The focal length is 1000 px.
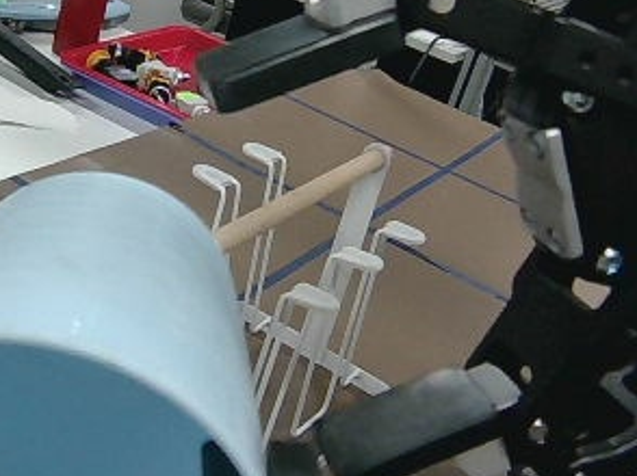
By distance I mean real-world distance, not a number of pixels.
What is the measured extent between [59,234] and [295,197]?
42.9 cm

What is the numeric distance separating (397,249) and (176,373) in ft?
2.800

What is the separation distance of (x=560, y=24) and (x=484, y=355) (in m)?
0.085

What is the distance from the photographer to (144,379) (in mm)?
126

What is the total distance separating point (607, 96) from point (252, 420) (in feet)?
0.323

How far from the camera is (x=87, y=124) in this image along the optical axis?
1.189 meters

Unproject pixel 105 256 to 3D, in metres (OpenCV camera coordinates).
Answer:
(-0.032, 0.003, 0.148)

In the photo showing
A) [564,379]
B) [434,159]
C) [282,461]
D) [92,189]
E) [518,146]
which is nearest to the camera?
[282,461]

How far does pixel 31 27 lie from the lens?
4.514ft

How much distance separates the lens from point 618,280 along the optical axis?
220mm

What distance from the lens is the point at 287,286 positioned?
853mm

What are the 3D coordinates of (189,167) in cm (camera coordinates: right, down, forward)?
(-12.9, -7.0, 100.0)

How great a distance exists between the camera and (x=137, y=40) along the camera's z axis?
1430mm

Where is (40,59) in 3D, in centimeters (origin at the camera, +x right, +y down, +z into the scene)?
(-35.6, -22.8, 124.5)

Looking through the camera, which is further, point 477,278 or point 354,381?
point 477,278

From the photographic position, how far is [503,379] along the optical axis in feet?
0.785

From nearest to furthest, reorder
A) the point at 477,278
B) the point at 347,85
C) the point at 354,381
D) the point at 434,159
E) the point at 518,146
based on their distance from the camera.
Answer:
the point at 518,146, the point at 354,381, the point at 477,278, the point at 434,159, the point at 347,85

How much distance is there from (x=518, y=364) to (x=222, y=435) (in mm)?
116

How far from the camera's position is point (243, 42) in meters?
0.185

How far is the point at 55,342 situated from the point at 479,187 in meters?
1.091

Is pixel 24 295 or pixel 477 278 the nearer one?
pixel 24 295

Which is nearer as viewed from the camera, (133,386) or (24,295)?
(24,295)

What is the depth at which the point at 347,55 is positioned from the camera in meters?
0.185
